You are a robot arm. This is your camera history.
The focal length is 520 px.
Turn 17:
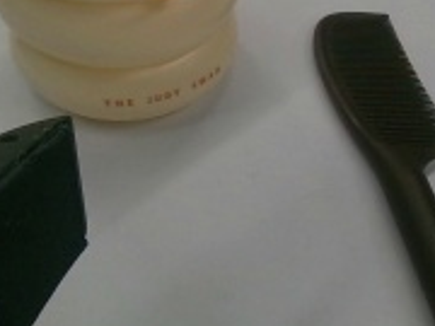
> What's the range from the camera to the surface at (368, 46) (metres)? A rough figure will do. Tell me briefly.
0.27 metres or so.
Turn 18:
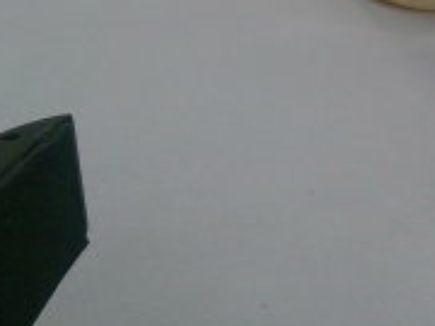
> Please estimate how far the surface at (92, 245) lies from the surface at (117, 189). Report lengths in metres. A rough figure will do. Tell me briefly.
Around 0.02 metres, point to point.
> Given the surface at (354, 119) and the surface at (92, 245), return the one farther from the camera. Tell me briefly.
The surface at (354, 119), it's more distant.
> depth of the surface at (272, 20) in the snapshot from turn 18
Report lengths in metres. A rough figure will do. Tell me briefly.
I'd say 0.29 metres.
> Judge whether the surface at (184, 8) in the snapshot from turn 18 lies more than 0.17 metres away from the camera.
Yes
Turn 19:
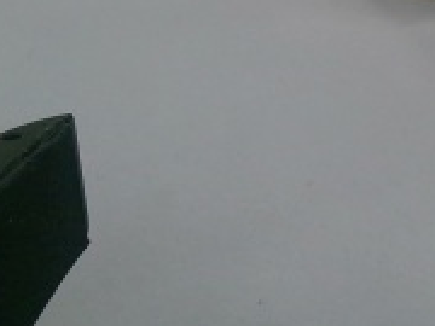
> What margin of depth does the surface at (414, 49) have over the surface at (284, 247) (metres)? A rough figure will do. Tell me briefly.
Approximately 0.10 metres.
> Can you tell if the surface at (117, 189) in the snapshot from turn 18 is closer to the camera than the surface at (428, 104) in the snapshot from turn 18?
Yes
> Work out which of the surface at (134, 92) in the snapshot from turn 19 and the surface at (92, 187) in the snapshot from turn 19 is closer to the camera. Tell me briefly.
The surface at (92, 187) in the snapshot from turn 19 is closer.
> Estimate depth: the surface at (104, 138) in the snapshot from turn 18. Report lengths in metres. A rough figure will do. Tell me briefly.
0.20 metres, roughly.
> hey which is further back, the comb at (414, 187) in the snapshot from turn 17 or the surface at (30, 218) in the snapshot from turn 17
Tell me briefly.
The comb at (414, 187) in the snapshot from turn 17, it's more distant.
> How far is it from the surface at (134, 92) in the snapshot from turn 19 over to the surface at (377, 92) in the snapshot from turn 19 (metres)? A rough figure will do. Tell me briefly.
Approximately 0.11 metres.
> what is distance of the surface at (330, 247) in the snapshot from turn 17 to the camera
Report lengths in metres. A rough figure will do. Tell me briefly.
About 0.21 metres from the camera.
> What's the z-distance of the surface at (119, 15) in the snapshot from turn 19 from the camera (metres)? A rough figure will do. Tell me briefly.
It's roughly 0.26 metres from the lens.
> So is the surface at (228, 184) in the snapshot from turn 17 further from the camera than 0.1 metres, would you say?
Yes
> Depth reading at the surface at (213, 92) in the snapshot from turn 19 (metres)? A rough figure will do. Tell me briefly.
0.22 metres or so.
